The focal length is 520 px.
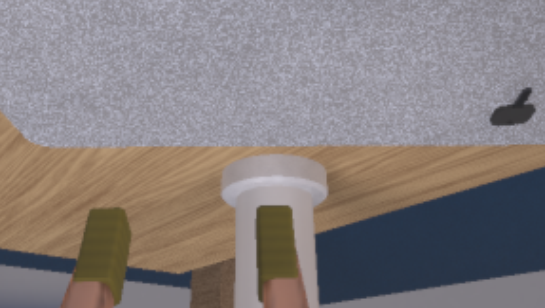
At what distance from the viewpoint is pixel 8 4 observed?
0.783 ft

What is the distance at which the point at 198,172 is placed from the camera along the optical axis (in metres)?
0.443

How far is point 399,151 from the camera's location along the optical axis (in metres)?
0.411

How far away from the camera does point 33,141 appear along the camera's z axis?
378mm

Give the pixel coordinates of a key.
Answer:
(513,111)

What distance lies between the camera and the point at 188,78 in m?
0.304
